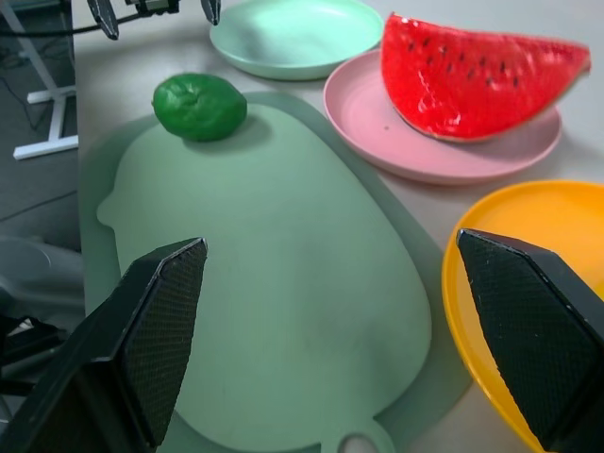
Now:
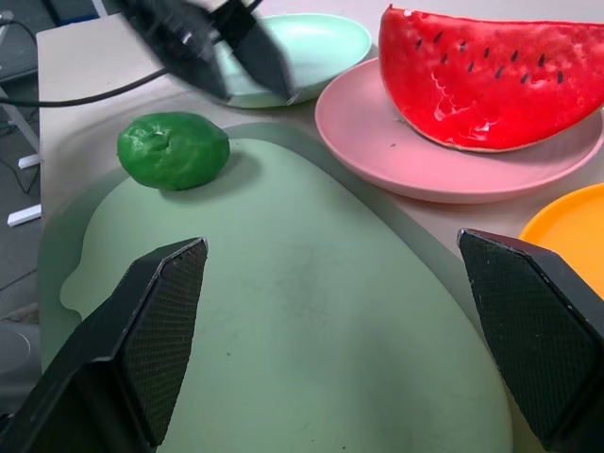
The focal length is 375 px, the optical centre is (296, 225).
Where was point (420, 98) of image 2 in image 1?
[410, 90]
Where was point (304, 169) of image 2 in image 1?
[306, 137]
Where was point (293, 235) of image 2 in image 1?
[290, 189]
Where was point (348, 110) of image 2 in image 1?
[351, 92]
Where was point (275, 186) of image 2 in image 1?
[280, 148]
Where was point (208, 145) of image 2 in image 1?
[229, 107]
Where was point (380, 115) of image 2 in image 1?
[377, 100]
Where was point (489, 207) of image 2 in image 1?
[448, 187]
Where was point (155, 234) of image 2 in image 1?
[178, 174]
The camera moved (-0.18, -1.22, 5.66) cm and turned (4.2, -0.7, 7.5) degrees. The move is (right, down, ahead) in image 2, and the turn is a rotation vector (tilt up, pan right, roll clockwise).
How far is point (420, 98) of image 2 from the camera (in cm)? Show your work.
In image 1: (410, 90)
Lens distortion: small
Corrected for the turn = (410, 90) rotated by (-4.2, 0.7, -7.5) degrees = (396, 106)
Shift in x = 396 − 420 = -24 px
Pixels from centre = 396 − 296 = 100 px
Depth = (focal length × move right − pixels from centre × move ahead) / shift = (375 × (-0.18) − 100 × 5.66) / (-24) = (-67.5 − 566) / (-24) = -633.5 / (-24) = 26.4 cm
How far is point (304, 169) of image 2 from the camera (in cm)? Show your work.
In image 1: (306, 137)
Lens distortion: small
Corrected for the turn = (306, 137) rotated by (-4.2, 0.7, -7.5) degrees = (301, 165)
Shift in y = 165 − 169 = -4 px, too small to triangulate
Depth ≈ 26.4 cm
